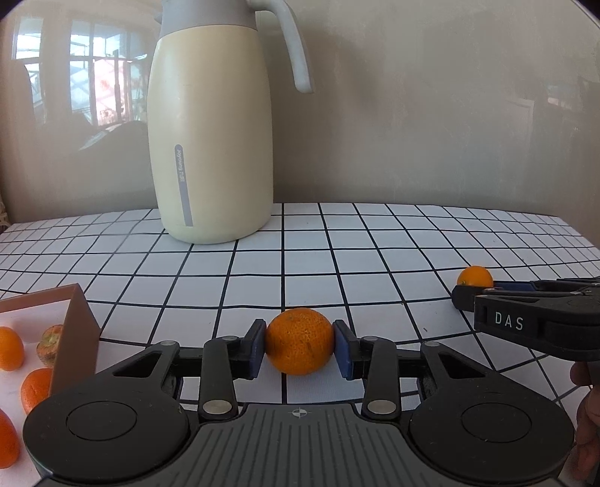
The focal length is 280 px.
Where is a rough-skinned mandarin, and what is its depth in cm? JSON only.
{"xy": [299, 342], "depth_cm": 12.9}
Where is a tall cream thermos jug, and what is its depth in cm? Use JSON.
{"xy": [210, 124], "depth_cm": 21.5}
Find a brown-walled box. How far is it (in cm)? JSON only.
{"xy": [77, 330], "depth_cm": 13.0}
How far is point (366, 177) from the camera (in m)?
0.387
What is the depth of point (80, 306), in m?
0.140
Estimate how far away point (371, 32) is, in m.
0.274
